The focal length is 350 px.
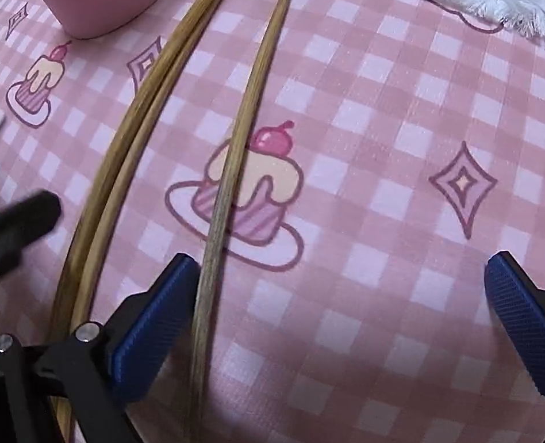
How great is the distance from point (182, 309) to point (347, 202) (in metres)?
0.07

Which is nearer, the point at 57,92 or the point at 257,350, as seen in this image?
the point at 257,350

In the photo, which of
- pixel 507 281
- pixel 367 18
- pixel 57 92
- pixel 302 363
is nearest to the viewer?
pixel 507 281

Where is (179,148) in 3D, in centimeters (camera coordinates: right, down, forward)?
(-3.7, -2.7, 13.5)

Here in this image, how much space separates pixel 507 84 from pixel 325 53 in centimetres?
8.0

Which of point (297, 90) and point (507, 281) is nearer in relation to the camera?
point (507, 281)

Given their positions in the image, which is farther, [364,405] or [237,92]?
[237,92]

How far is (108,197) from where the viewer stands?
0.14 meters

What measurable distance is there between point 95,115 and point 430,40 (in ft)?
0.51

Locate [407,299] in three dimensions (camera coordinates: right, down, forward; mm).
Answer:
(43, 27, 110)

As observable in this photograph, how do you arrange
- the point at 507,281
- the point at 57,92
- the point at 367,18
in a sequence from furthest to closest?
the point at 57,92 > the point at 367,18 > the point at 507,281

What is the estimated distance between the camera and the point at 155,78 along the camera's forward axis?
13.9 cm

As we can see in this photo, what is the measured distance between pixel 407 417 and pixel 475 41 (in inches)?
6.11

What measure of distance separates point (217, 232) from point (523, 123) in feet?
0.41

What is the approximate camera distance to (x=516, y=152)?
0.11 meters

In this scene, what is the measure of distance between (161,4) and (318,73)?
0.10m

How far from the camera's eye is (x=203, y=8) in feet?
0.47

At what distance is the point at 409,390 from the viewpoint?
10.4 centimetres

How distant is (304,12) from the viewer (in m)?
0.14

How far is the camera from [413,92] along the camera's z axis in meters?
0.12

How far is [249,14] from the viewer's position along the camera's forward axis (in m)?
0.14

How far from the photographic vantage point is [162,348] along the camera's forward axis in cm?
9.4

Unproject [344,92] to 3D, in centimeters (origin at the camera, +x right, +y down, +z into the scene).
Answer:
(2.7, -4.9, 12.8)
